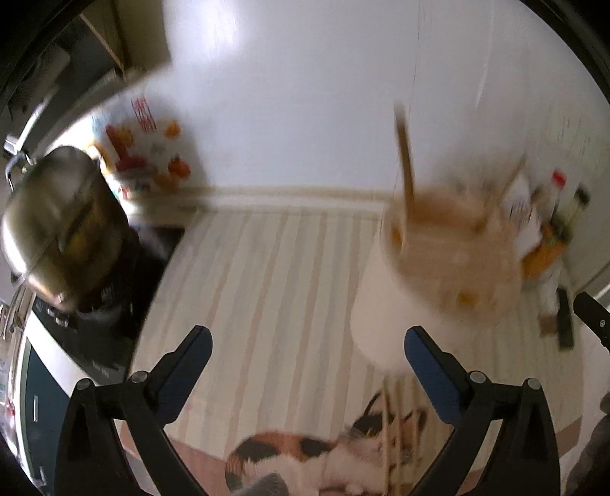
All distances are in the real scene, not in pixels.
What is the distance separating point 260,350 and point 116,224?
0.345 m

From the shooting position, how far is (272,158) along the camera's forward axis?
391 mm

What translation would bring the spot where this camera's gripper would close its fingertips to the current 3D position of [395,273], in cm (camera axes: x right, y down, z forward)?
(6.2, -2.4, 2.4)

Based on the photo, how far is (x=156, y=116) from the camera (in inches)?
12.48

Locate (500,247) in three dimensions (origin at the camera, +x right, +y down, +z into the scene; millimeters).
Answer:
(176, -9, 158)

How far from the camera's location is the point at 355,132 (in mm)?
324

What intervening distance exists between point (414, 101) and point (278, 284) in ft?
1.186

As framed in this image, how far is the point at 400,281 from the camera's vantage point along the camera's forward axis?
0.151 metres

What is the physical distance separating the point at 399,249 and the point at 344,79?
10.15 inches

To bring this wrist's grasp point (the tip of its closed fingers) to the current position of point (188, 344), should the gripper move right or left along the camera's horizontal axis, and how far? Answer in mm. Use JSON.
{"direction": "left", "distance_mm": 48}

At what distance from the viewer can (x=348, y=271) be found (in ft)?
1.267

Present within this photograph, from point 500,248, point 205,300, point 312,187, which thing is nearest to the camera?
point 500,248

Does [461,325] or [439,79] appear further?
[439,79]

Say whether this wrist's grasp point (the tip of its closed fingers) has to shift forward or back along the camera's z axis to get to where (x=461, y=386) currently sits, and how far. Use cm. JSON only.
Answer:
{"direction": "back", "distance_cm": 7.3}

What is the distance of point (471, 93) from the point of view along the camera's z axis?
8.30 inches

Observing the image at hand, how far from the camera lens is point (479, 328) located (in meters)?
0.132

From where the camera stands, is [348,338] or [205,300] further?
[205,300]

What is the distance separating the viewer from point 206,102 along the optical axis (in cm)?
29.9

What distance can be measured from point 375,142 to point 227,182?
30.7 centimetres

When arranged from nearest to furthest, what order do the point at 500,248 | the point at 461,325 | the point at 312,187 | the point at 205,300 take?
the point at 461,325 → the point at 500,248 → the point at 205,300 → the point at 312,187

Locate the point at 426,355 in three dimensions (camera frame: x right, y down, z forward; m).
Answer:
(0.049, 0.040, 0.081)

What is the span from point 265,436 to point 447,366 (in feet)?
0.966

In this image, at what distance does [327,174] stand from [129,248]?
415 mm

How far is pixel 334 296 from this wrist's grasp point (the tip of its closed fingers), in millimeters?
239

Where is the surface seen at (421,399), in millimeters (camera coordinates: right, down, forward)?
(164, 202, 257)

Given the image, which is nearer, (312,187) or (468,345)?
(468,345)

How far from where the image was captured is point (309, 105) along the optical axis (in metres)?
0.298
